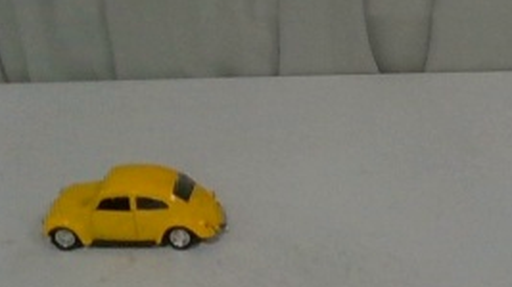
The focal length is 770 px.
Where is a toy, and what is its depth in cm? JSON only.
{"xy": [148, 203], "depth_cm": 49.6}
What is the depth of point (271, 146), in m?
0.648
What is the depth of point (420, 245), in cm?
55.0
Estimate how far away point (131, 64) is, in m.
0.687
